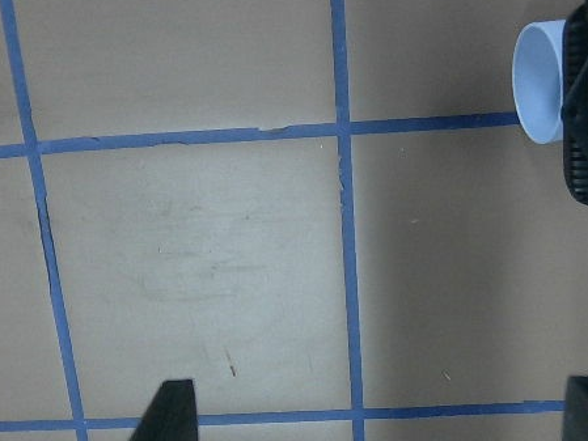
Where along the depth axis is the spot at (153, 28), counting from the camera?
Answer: 46.0 centimetres
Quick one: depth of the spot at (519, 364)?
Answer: 48.6 centimetres
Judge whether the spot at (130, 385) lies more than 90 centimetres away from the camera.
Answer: no
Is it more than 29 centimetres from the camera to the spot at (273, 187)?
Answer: yes
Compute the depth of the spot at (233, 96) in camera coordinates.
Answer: 46.4 centimetres
